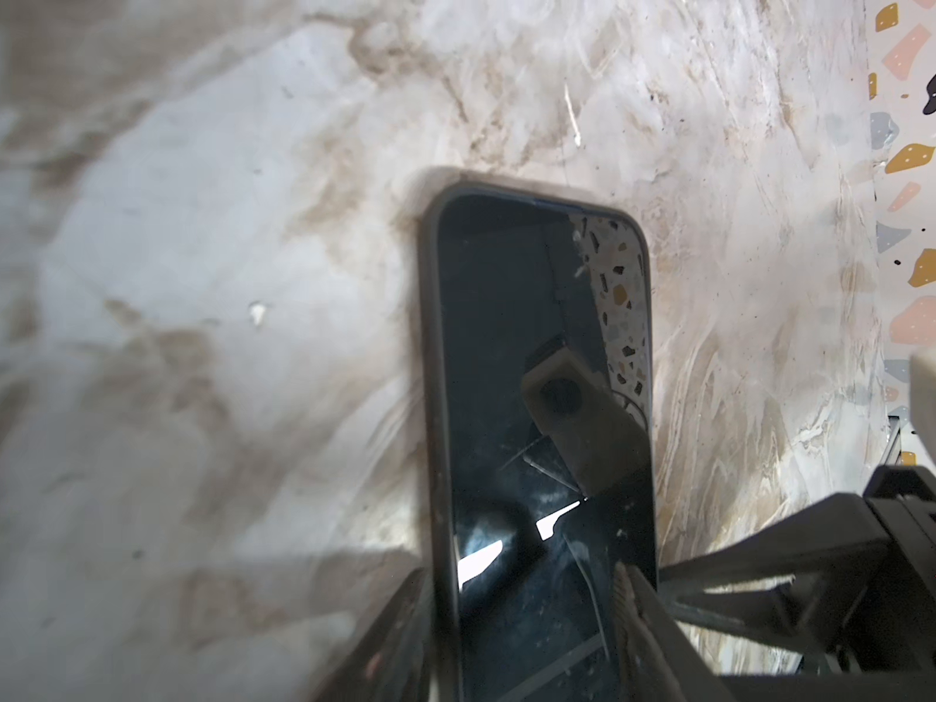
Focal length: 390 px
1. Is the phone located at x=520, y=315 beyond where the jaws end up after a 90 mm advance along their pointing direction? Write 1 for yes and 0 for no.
0
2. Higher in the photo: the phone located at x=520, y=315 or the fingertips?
the phone located at x=520, y=315
